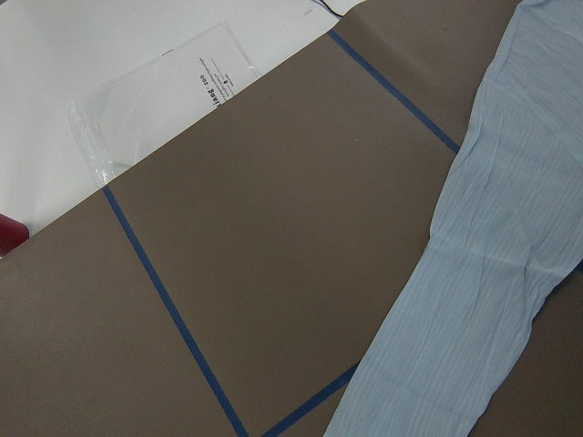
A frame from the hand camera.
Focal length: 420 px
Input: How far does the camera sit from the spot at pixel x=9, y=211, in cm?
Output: 76 cm
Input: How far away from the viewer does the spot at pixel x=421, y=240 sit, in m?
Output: 0.50 m
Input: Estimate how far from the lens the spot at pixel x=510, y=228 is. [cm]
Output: 48 cm
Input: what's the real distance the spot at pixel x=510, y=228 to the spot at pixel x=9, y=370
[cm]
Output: 64 cm
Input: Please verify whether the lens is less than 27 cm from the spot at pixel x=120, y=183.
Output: no
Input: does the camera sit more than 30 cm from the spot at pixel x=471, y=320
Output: yes
